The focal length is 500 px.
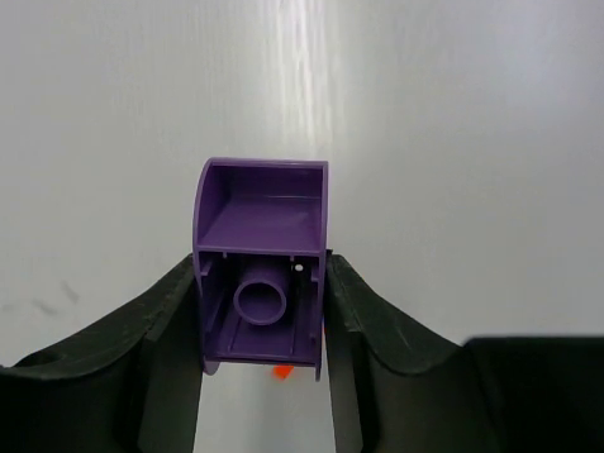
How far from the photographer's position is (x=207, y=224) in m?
0.12

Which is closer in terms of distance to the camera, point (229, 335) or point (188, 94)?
point (229, 335)

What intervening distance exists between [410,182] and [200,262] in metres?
0.17

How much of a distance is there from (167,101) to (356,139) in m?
0.11

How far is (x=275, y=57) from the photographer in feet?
0.90

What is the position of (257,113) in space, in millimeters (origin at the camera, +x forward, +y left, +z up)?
(274, 25, 63)

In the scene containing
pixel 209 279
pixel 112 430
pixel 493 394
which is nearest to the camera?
pixel 493 394

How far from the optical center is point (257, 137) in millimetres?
274

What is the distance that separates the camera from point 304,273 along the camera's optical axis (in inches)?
5.43

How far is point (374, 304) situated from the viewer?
0.10 metres

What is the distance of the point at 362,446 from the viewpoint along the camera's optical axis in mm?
74

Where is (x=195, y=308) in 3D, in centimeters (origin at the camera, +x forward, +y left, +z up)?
(12.1, 2.6, -2.0)

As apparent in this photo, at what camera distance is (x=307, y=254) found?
11.8 cm

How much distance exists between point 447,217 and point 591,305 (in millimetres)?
88

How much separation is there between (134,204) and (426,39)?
0.19 meters

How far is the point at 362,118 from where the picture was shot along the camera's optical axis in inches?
10.67

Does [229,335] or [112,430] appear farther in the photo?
[229,335]

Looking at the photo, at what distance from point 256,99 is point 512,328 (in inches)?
7.31

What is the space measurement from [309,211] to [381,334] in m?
0.05

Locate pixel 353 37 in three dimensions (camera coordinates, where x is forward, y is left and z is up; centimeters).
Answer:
(27.1, -2.9, 10.5)

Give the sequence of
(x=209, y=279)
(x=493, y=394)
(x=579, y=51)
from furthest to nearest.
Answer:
(x=579, y=51)
(x=209, y=279)
(x=493, y=394)

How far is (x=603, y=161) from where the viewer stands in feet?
0.87
